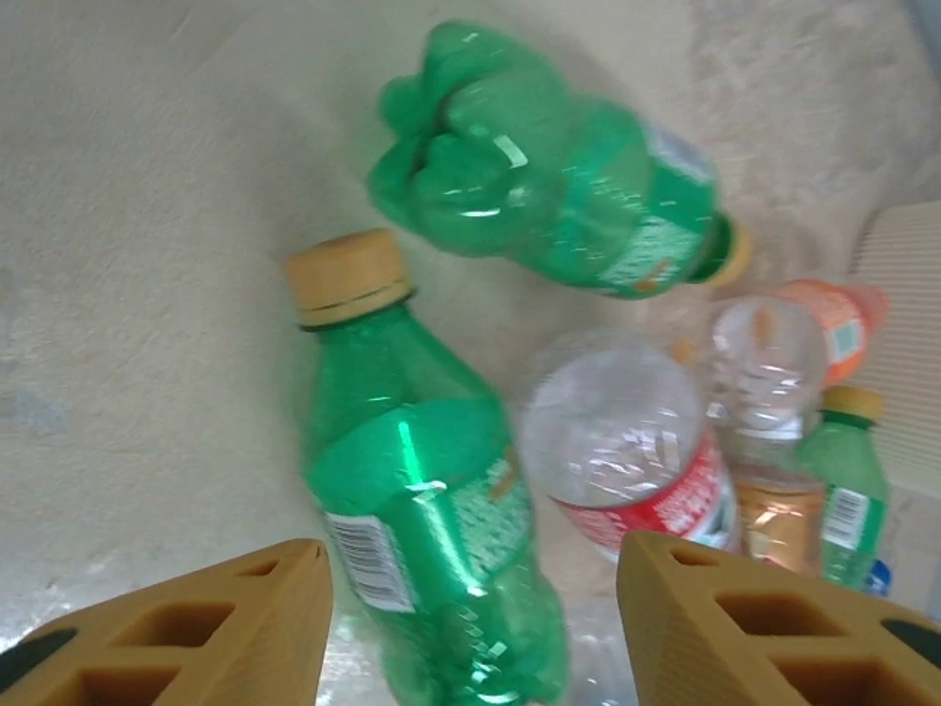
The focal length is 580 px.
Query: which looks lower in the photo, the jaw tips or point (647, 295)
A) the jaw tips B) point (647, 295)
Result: A
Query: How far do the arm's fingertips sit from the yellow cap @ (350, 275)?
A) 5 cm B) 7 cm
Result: B
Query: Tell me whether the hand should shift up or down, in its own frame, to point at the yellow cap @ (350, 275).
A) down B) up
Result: B
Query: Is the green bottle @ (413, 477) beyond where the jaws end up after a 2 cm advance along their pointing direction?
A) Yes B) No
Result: A
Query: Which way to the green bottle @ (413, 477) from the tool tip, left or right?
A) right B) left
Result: B
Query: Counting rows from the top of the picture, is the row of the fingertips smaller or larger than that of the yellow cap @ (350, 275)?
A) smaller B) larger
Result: B
